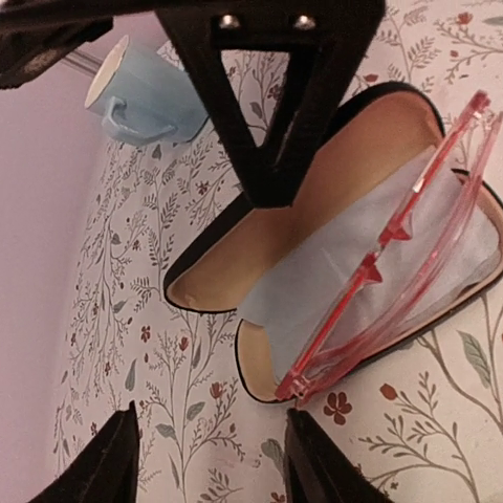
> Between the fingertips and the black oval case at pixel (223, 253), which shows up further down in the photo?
The fingertips.
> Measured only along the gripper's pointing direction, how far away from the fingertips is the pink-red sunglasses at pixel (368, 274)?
About 0.059 meters.
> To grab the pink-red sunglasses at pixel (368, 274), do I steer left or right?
Right.
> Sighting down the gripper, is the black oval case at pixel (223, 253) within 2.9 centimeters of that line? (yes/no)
Yes.
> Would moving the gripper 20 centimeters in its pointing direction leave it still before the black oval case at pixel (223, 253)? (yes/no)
No.
